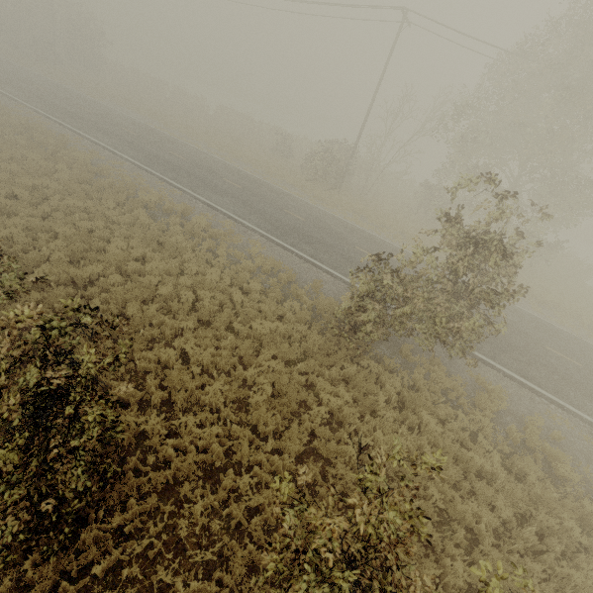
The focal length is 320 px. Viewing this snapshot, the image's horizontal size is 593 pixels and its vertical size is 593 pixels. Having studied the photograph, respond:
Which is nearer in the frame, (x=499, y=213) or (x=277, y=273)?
(x=499, y=213)

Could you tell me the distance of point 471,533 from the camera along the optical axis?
726 centimetres

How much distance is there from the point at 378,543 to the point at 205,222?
13.3 meters

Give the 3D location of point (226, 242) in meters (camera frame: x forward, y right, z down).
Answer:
(14.56, -3.25, -2.52)

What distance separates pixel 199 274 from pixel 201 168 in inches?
506

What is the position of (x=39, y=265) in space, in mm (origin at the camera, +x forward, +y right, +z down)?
(10054, -8252, -989)

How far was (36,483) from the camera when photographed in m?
4.20

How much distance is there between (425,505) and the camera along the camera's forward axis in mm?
7017

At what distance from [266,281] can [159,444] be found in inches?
292

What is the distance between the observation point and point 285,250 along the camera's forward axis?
15442mm

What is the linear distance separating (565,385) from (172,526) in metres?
14.5

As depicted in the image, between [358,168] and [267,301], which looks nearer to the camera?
[267,301]

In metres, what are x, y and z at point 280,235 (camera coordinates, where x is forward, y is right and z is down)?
(16.35, -0.83, -3.18)

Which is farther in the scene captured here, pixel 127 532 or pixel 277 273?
pixel 277 273

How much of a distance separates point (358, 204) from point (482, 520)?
804 inches

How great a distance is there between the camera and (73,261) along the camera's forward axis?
35.2ft

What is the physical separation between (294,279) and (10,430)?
32.8 ft

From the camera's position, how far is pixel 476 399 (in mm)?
10559

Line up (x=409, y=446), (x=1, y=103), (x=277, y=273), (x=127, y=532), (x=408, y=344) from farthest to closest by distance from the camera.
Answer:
1. (x=1, y=103)
2. (x=277, y=273)
3. (x=408, y=344)
4. (x=409, y=446)
5. (x=127, y=532)

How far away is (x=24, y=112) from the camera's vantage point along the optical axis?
829 inches

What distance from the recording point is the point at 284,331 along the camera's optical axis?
10542 millimetres

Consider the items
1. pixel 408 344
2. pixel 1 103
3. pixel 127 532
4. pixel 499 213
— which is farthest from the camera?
pixel 1 103

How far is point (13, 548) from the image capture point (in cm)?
444
